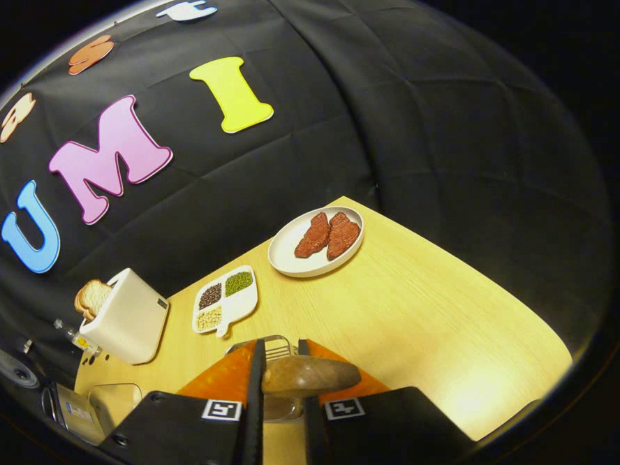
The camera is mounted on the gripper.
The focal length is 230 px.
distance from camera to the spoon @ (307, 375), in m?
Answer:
0.074 m.
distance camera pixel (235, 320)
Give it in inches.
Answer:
13.5 in.
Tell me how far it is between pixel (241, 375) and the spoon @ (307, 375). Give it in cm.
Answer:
3.7 cm.
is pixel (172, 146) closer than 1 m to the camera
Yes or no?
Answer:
Yes.
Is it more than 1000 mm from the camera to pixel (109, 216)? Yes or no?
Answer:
No.
